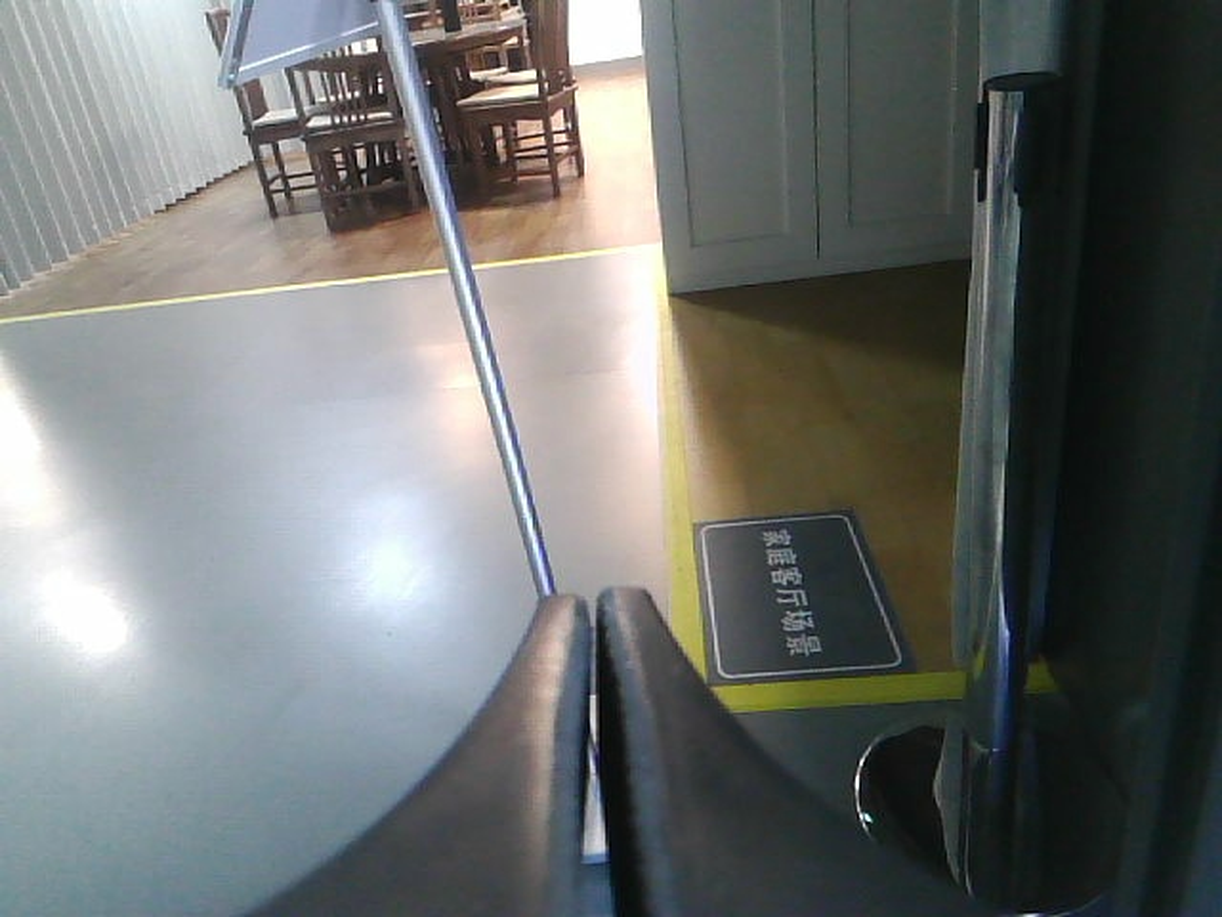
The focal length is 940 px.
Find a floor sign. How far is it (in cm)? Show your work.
Location: (797, 595)
Opposite edges: (702, 605), (879, 589)
Apparent size = √((879 − 702)² + (605 − 589)²) = 178 px
Physical size ≈ 28.9 cm
Distance from the camera = focal length × physical size / apparent size = 940 × 28.9 / 178 = 152.6 cm
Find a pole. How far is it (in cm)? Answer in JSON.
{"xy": [480, 344], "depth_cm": 95.3}
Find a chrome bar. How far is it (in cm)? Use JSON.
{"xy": [997, 480], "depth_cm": 92.6}
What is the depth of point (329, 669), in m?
1.583
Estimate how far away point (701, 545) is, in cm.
173.0
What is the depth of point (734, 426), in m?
2.125
